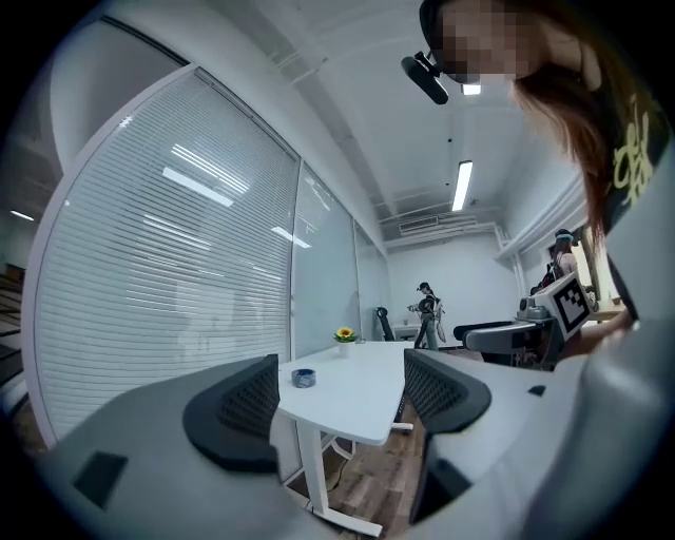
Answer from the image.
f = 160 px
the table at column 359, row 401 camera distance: 39 centimetres
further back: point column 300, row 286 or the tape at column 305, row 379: point column 300, row 286
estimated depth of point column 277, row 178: 97 centimetres
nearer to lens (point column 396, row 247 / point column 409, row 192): point column 409, row 192
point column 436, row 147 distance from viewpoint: 192 centimetres
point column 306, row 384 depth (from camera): 49 centimetres
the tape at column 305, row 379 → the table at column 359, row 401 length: 21 centimetres
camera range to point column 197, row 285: 48 centimetres
